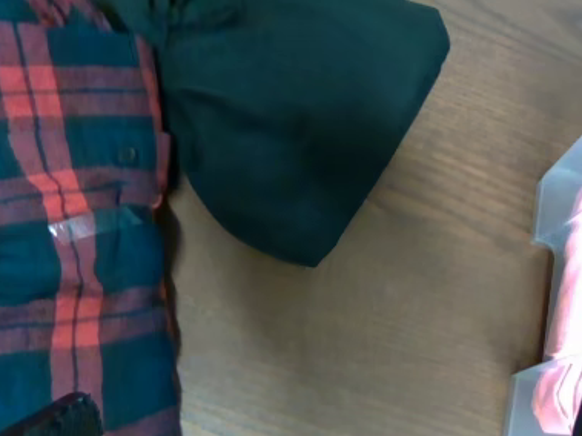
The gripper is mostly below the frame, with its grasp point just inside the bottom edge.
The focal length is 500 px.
Q1. For the fingers to point straight at the plaid shirt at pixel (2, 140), how much horizontal and vertical travel is needed?
(A) right: 6.9 in; up: 0.1 in (B) left: 6.9 in; up: 0.1 in
A1. (B) left: 6.9 in; up: 0.1 in

Q2. How far in front of the end effector tip, along its axis, is the plaid shirt?
(A) 24.5 in (B) 4.2 in (C) 13.7 in (D) 7.6 in
A2. (D) 7.6 in

